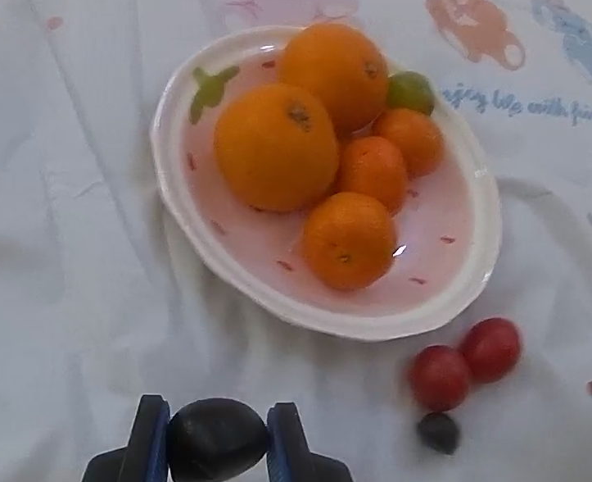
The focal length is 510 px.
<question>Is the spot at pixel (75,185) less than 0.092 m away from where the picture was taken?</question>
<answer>nope</answer>
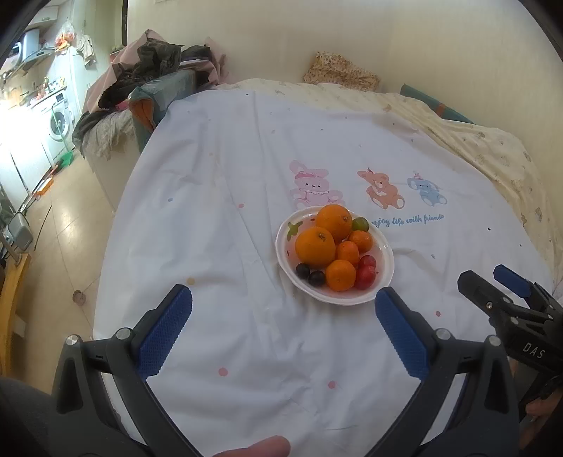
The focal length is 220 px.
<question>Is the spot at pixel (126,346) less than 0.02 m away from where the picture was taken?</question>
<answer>nope</answer>
